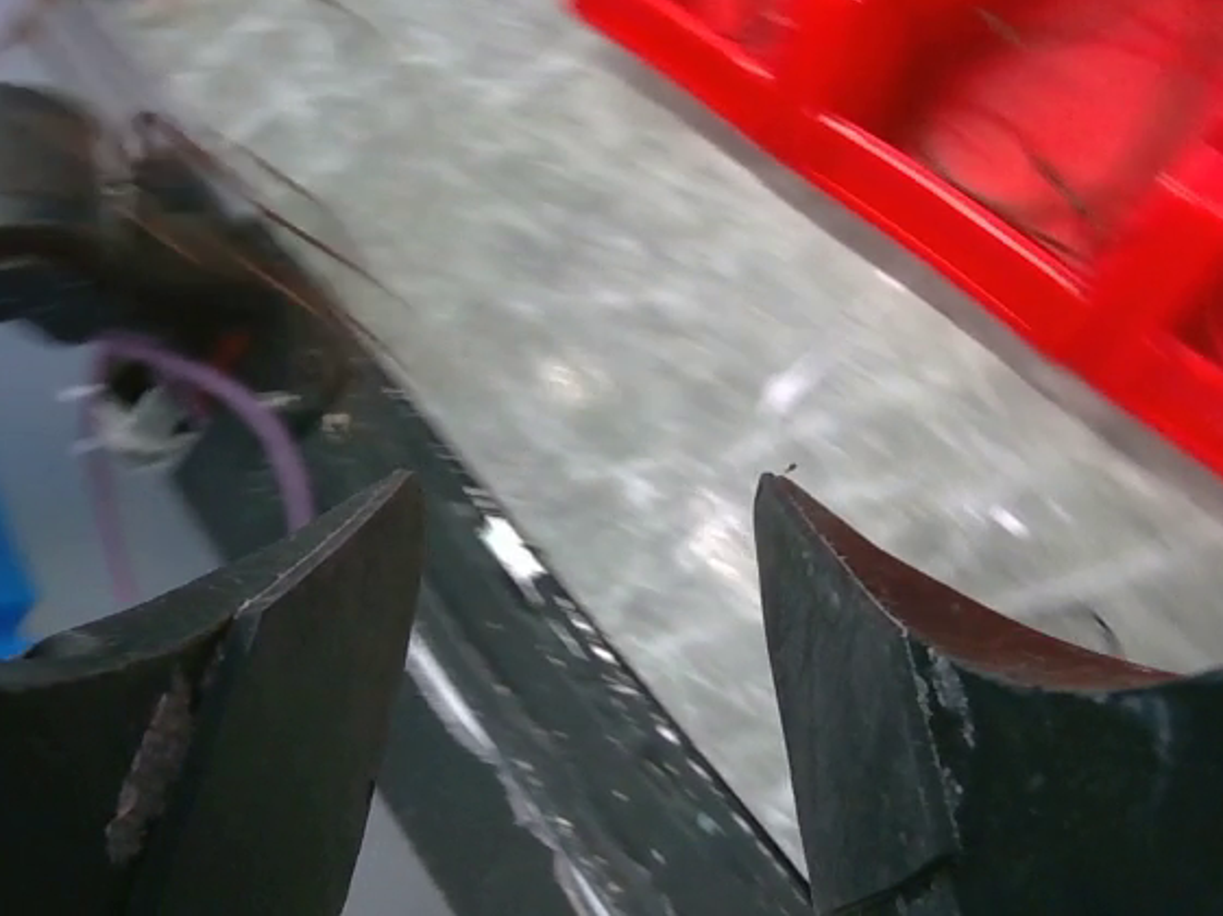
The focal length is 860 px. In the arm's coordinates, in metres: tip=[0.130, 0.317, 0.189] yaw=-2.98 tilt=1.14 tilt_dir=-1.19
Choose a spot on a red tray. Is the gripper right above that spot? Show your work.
Red tray: pixel (1034, 66)
Going straight down, the gripper lands at: (821, 536)
Gap right in the image ≈ 0.084 m
Gap up in the image ≈ 0.160 m
Image right, in the arm's axes = (cos(yaw), sin(yaw)) = (cos(-2.98), sin(-2.98)) = (-0.987, -0.161)
Image up, in the arm's axes = (-sin(yaw), cos(yaw)) = (0.161, -0.987)
Move = gap right · image right + gap up · image up = 0.084 · (-0.987, -0.161) + 0.160 · (0.161, -0.987) = (-0.057, -0.171) m
Goal = tip + move = (0.130, 0.317) + (-0.057, -0.171) = (0.073, 0.146) m
Distance to move = √((-0.057)² + (-0.171)²) = 0.180 m
Lined up (within 0.02 m)? 0.180 ≥ 0.02, so no
